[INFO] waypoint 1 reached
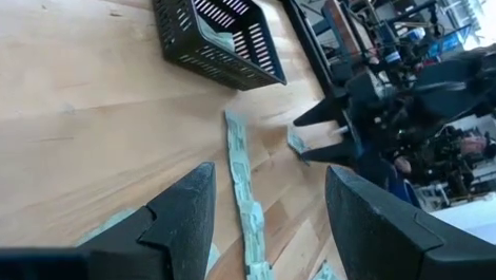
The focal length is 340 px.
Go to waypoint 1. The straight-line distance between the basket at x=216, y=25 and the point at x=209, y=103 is 125 millimetres.
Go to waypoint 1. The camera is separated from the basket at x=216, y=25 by 409 millimetres.
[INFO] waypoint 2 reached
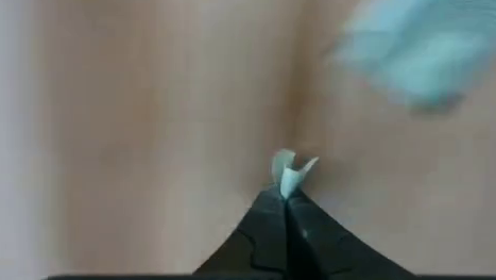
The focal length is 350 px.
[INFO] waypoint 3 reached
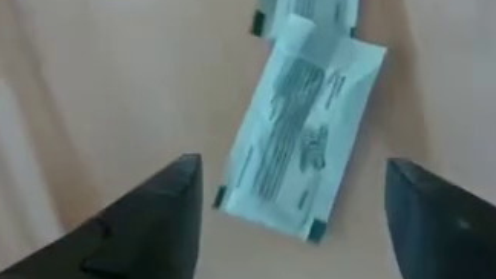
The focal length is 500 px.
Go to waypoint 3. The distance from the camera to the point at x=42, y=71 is 151 millimetres.
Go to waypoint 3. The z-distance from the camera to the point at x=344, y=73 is 152 millimetres.
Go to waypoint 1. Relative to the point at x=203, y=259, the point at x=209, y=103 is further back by 249 millimetres.
